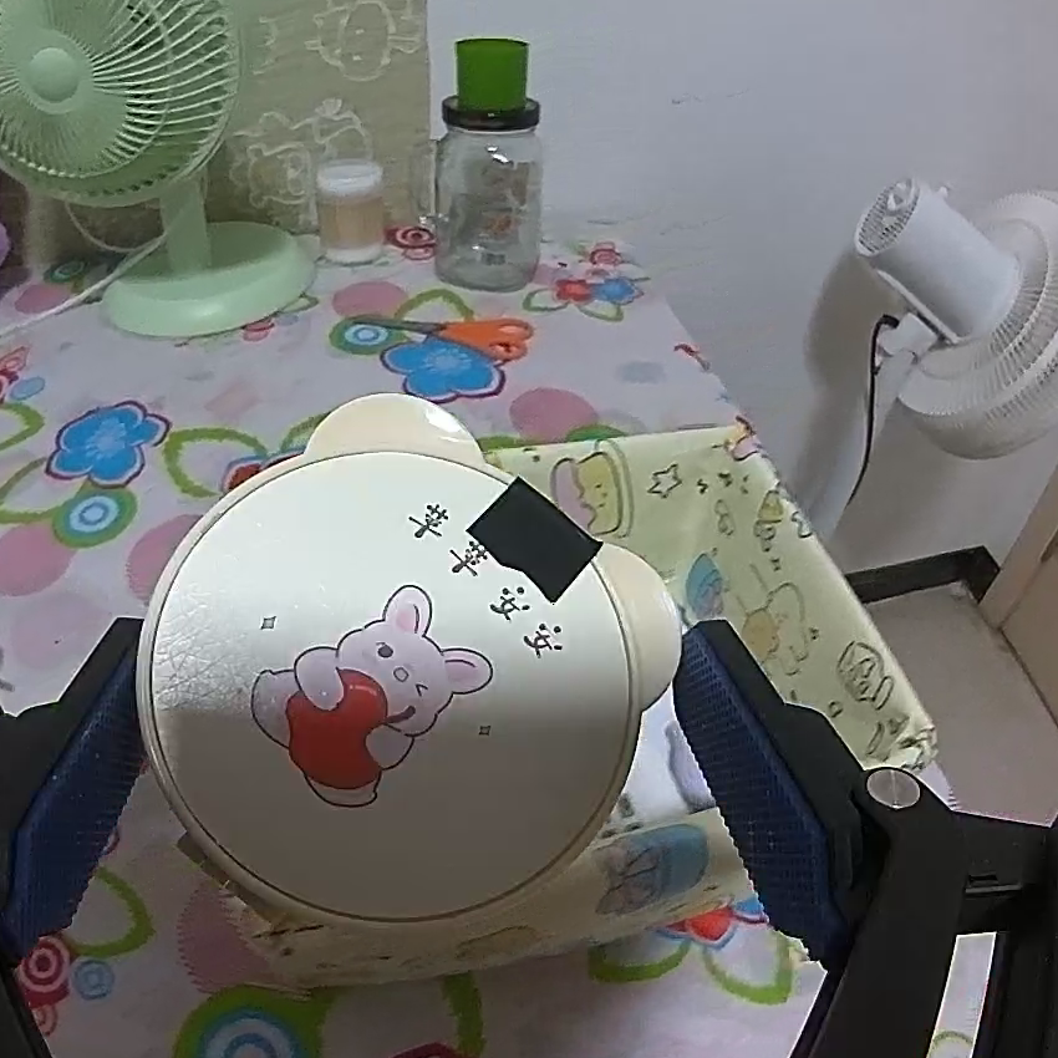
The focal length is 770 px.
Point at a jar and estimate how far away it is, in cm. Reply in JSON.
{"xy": [349, 184], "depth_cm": 58.8}
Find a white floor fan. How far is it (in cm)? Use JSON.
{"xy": [998, 347], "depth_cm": 55.2}
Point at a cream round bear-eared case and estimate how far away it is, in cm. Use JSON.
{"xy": [376, 725], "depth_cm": 9.9}
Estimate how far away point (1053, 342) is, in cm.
48.6
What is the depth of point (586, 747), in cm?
10.1
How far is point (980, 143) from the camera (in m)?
0.663
